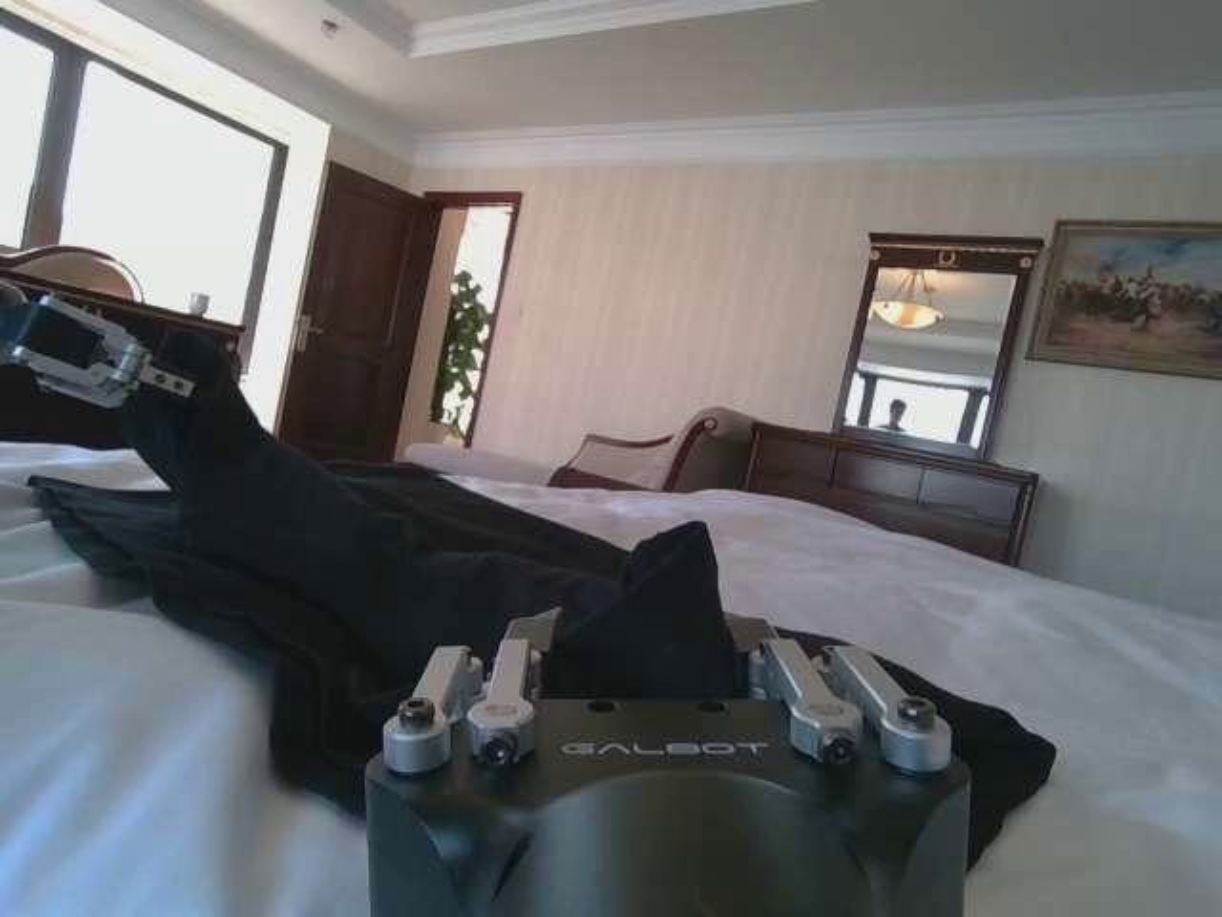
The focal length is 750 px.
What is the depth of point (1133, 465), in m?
3.009
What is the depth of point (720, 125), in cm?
411.3
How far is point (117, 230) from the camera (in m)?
4.480
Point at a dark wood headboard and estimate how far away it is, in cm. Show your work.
Position in the image: (969, 505)
Endpoints: (752, 455), (1027, 520)
Size in the image = √((1027 − 752)² + (520 − 455)²) = 283 px
Actual size ≈ 112.1 cm
Distance from the camera = focal length × actual size ÷ size in the image = 750 × 112.1 ÷ 283 = 297.1 cm
